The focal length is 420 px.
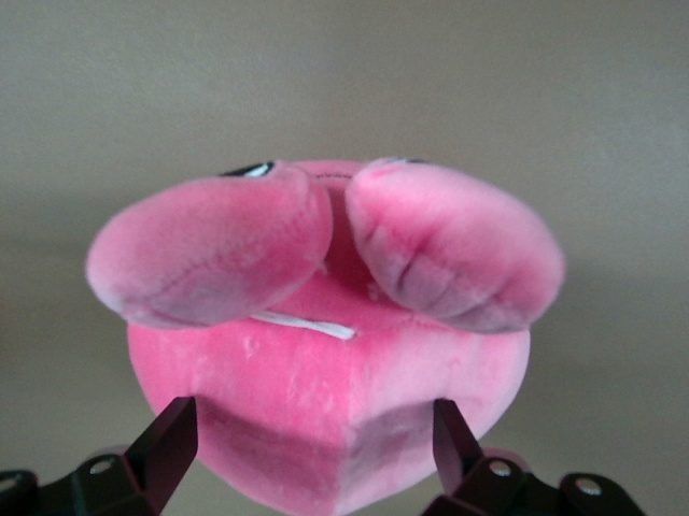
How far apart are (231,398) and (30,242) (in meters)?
0.22

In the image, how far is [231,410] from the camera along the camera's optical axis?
0.14 metres

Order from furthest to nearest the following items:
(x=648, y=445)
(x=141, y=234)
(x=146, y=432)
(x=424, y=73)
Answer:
1. (x=648, y=445)
2. (x=424, y=73)
3. (x=146, y=432)
4. (x=141, y=234)

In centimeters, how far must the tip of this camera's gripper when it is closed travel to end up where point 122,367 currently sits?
18.5

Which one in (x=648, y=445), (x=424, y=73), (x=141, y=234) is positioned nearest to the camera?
(x=141, y=234)

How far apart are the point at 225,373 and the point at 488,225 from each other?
0.321ft

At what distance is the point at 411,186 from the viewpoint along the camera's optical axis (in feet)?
0.30

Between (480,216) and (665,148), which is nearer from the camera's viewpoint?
(480,216)

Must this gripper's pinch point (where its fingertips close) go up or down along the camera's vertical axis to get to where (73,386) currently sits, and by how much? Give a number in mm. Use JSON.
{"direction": "down", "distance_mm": 28}

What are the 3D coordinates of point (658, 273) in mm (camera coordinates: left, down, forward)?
(-195, 9, 259)

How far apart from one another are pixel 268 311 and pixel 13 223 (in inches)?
9.47

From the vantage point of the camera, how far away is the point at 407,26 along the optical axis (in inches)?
9.31

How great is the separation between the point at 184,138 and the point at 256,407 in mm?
182

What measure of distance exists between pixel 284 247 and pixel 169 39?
0.22 meters

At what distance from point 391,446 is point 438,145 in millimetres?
174

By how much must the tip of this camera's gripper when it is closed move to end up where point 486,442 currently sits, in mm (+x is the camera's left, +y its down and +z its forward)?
(-106, 66, 121)

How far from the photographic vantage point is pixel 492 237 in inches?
3.37

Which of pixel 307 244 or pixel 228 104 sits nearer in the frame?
pixel 307 244

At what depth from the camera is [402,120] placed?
24.6 cm

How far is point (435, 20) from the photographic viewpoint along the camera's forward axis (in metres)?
0.24

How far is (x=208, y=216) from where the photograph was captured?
0.09m

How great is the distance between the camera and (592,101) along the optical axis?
24.1 cm

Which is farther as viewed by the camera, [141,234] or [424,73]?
[424,73]

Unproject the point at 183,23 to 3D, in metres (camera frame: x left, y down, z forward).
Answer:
(0.095, -0.138, 0.239)

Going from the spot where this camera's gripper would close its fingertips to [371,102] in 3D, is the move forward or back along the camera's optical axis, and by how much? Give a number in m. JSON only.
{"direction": "forward", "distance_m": 0.081}

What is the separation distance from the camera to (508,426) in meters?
0.28

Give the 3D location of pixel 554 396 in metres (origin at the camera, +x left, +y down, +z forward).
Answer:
(-0.139, 0.091, 0.276)
